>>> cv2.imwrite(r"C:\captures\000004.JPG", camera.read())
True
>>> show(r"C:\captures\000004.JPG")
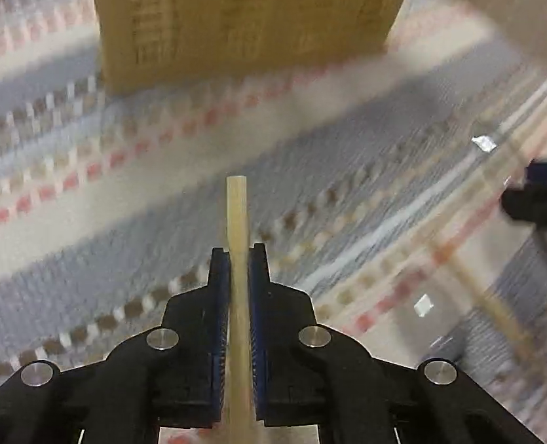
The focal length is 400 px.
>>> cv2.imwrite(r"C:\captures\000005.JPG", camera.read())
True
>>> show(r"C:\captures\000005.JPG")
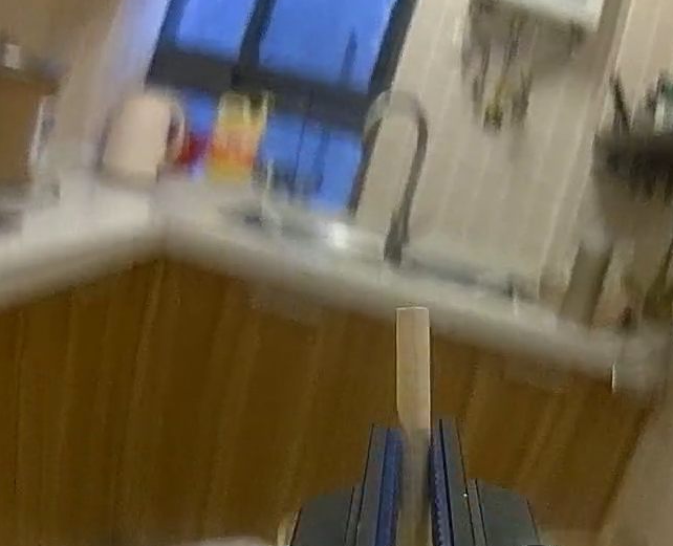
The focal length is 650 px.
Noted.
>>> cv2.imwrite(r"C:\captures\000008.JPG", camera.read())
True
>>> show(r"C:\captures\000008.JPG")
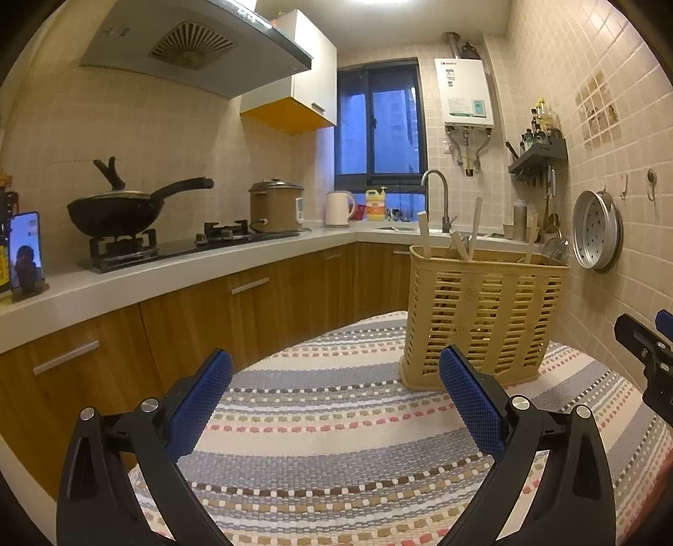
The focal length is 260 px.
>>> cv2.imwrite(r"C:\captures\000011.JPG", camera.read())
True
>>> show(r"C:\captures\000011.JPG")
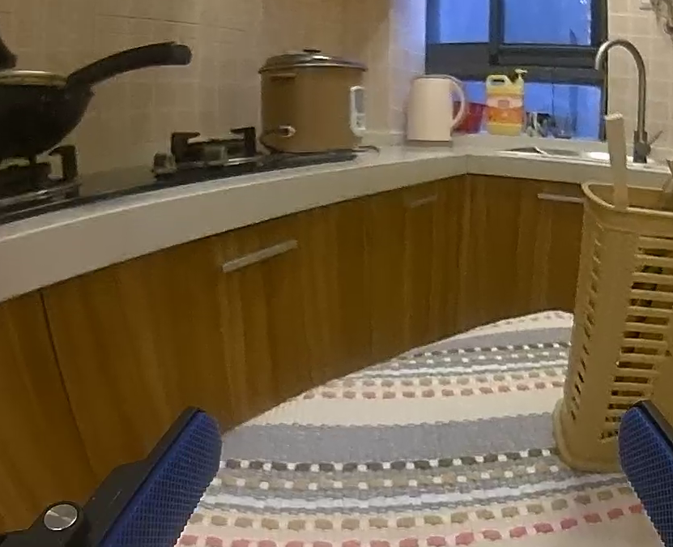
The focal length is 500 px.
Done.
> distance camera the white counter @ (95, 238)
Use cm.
Approx. 43.5cm
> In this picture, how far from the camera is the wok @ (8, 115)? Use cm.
Approx. 49.8cm
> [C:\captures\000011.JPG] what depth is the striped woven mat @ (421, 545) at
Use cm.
Approx. 20.3cm
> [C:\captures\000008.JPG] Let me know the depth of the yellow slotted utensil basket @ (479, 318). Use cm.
Approx. 22.3cm
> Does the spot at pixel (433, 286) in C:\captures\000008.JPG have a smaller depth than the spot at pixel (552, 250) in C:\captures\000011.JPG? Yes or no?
Yes
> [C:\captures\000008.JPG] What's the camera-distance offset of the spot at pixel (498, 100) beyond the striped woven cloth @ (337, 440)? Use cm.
Approx. 93.4cm
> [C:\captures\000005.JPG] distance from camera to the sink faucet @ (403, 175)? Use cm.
Approx. 171.3cm
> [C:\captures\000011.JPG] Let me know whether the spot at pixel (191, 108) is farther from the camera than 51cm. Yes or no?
Yes
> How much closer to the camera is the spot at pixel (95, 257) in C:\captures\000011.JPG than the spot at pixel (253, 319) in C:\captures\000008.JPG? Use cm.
22.8cm
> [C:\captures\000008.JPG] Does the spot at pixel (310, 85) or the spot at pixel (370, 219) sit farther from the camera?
The spot at pixel (370, 219)
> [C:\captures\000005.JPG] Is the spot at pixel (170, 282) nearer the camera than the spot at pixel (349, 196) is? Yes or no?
Yes
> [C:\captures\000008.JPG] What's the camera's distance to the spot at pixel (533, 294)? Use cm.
Approx. 20.7cm
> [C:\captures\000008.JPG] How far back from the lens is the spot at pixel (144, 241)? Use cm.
Approx. 62.3cm
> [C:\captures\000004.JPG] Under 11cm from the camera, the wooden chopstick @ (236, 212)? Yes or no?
No
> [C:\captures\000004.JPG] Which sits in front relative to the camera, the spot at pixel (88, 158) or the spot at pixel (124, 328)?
The spot at pixel (124, 328)
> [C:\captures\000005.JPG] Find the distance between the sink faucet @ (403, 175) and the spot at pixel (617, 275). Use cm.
Approx. 64.0cm
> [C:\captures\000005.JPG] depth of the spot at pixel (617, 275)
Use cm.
Approx. 133.2cm
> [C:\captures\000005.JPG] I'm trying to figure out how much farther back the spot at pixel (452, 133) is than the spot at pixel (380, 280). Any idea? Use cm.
Approx. 47.0cm
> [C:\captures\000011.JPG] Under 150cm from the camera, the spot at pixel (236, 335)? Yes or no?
Yes
